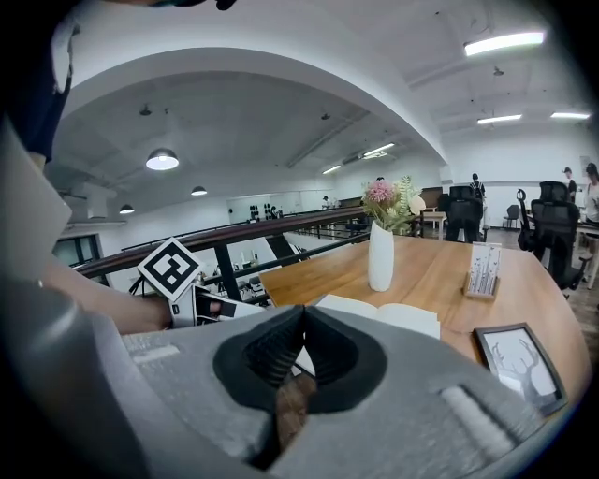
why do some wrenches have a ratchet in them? so you can keep turning a bolt without taking the wrench off and resetting it each time.
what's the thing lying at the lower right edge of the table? it's a dark-framed picture that shows a deer with antlers.
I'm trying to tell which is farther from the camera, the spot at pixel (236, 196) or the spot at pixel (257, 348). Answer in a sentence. Of the spot at pixel (236, 196) and the spot at pixel (257, 348), the more distant from the viewpoint is the spot at pixel (236, 196).
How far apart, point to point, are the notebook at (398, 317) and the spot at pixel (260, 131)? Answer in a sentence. The vector from the notebook at (398, 317) to the spot at pixel (260, 131) has a length of 4.22 meters.
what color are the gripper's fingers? the gripper's fingers are black.
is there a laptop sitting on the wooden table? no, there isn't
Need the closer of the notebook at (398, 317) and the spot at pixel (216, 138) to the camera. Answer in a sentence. Of the spot at pixel (216, 138) and the notebook at (398, 317), the one nearer the lens is the notebook at (398, 317).
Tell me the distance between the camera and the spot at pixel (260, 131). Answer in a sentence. The distance between the camera and the spot at pixel (260, 131) comes out to 3.06 meters.
